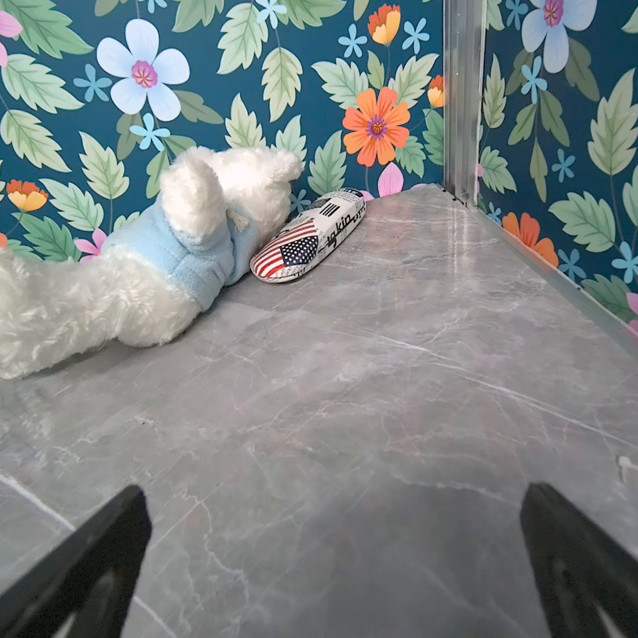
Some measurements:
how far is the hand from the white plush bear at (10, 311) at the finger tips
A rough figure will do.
21 cm
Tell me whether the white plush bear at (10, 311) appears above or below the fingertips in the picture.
above
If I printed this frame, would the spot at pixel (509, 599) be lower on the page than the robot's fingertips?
yes
